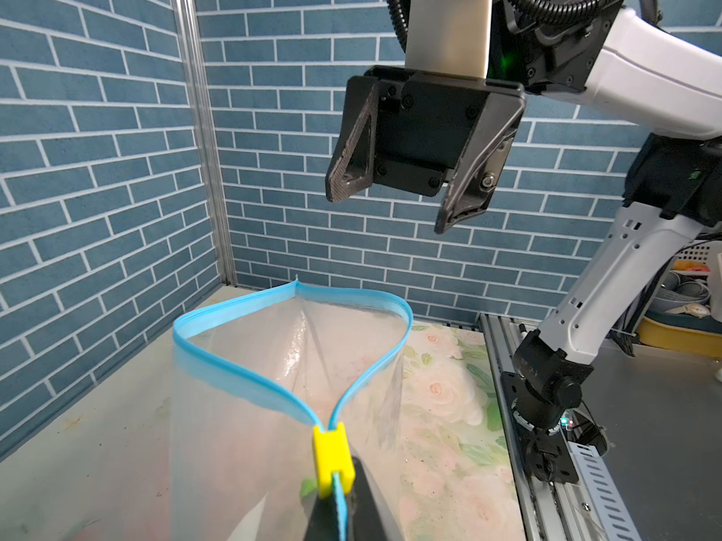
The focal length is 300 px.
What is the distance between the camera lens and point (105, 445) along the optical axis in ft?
1.36

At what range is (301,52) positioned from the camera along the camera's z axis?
66.0 cm

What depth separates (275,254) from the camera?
862 mm

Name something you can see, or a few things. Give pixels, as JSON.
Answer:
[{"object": "zipper", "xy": [242, 377]}]

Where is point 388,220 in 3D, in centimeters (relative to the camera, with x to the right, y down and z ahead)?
(6.4, -10.9, 76.0)

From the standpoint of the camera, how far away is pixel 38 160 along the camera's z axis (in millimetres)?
429

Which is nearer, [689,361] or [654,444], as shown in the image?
[654,444]

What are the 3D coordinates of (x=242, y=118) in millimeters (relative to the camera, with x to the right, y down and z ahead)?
(-285, -335, 735)

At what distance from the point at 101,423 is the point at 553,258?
0.93m

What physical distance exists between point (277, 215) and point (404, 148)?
0.66m

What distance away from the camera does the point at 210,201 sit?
80.5cm

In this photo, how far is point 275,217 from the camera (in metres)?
0.82

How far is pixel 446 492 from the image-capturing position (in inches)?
15.87

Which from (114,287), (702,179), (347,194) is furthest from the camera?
(114,287)

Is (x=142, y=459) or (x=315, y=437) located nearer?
(x=315, y=437)

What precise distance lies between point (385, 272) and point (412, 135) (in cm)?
62.1

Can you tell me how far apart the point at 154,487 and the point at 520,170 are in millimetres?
819

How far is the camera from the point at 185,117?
27.67 inches
